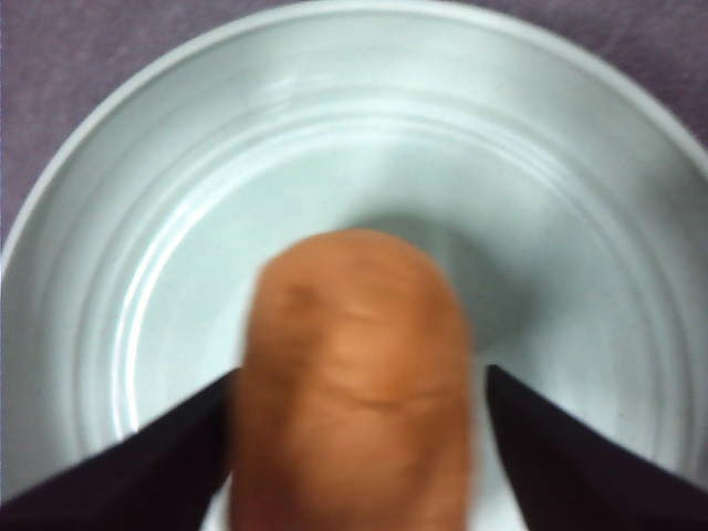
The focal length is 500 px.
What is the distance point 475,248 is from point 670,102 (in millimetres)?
62

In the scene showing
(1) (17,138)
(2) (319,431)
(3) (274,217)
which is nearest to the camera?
(2) (319,431)

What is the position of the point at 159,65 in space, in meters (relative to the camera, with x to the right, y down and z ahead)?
(-0.050, -0.049, 0.124)

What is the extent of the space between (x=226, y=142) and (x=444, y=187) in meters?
0.059

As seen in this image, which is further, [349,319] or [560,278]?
[560,278]

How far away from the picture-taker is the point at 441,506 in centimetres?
8.9

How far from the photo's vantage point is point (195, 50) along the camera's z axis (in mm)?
124

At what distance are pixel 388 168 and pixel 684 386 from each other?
0.293 ft

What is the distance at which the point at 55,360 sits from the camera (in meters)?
0.143

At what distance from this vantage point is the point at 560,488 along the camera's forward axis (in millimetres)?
88

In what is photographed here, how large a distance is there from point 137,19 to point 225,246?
76 mm

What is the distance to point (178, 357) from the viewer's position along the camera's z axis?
144mm

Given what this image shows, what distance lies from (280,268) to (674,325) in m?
0.093

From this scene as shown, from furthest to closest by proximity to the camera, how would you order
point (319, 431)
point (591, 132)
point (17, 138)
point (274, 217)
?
point (17, 138) → point (274, 217) → point (591, 132) → point (319, 431)

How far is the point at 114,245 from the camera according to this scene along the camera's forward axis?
141 mm

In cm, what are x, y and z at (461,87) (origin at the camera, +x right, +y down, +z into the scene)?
(2.4, -4.3, 12.1)

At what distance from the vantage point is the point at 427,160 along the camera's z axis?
130 millimetres

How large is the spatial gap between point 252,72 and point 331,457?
0.095m

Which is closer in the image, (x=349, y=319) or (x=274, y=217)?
(x=349, y=319)

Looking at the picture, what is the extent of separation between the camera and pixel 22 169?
159mm

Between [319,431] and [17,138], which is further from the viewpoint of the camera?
[17,138]

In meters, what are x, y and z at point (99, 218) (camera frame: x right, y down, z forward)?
(-0.072, -0.012, 0.137)

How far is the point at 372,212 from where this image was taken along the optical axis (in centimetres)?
13.3
